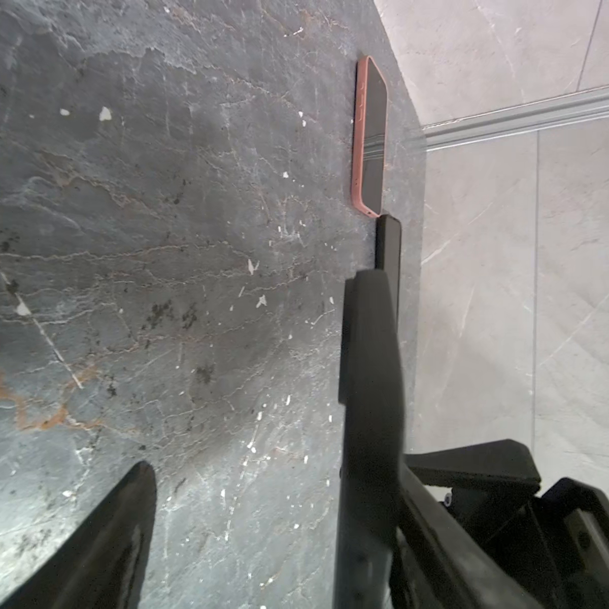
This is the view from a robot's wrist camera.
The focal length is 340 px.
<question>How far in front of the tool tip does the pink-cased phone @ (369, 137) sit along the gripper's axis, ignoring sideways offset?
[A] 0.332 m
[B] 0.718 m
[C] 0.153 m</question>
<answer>A</answer>
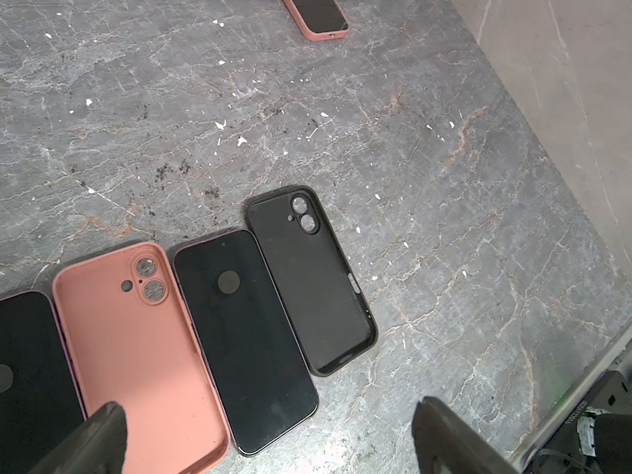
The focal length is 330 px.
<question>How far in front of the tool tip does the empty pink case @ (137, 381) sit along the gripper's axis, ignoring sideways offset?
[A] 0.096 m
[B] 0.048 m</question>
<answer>A</answer>
